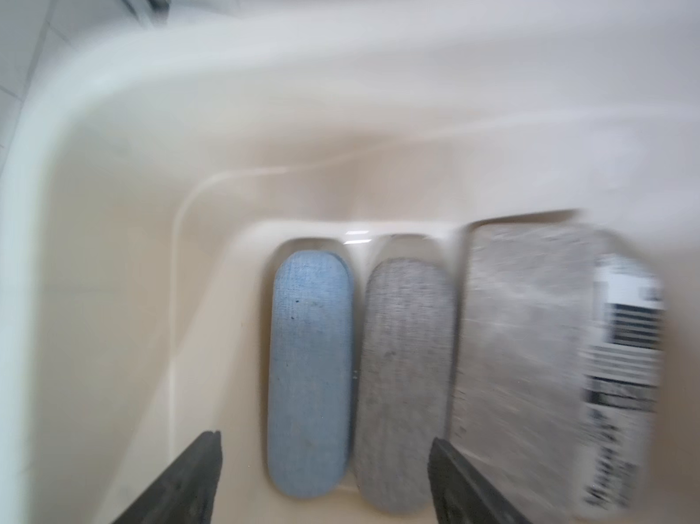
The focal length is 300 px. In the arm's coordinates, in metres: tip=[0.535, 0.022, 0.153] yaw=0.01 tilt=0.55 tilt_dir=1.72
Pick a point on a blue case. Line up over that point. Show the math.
Blue case: at (310, 375)
Spot straight below the gripper: (341, 363)
Error right in the image ≈ -0.021 m
Error up in the image ≈ -0.006 m
Image right, in the arm's axes = (cos(yaw), sin(yaw)) = (cos(0.01), sin(0.01)) = (1.000, 0.010)
Image up, in the arm's axes = (-sin(yaw), cos(yaw)) = (-0.010, 1.000)
Move = error right * image right + error up * image up = -0.021 * (1.000, 0.010) + (-0.006) * (-0.010, 1.000) = (-0.021, -0.006) m
New position = tip + move = (0.535, 0.022) + (-0.021, -0.006) = (0.514, 0.016) m
Length of the move = sqrt((-0.021)^2 + (-0.006)^2) = 0.022 m
Lined up before the move (within 0.02 m)? 0.022 >= 0.02, so no
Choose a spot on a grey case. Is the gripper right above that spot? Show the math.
Grey case: at (404, 380)
Spot straight below the gripper: (341, 363)
Error right in the image ≈ 0.041 m
Error up in the image ≈ -0.008 m
Image right, in the arm's axes = (cos(yaw), sin(yaw)) = (cos(0.01), sin(0.01)) = (1.000, 0.010)
Image up, in the arm's axes = (-sin(yaw), cos(yaw)) = (-0.010, 1.000)
Move = error right * image right + error up * image up = 0.041 * (1.000, 0.010) + (-0.008) * (-0.010, 1.000) = (0.041, -0.008) m
New position = tip + move = (0.535, 0.022) + (0.041, -0.008) = (0.576, 0.014) m
Length of the move = sqrt(0.041^2 + (-0.008)^2) = 0.042 m
Lined up (within 0.02 m)? 0.042 >= 0.02, so no
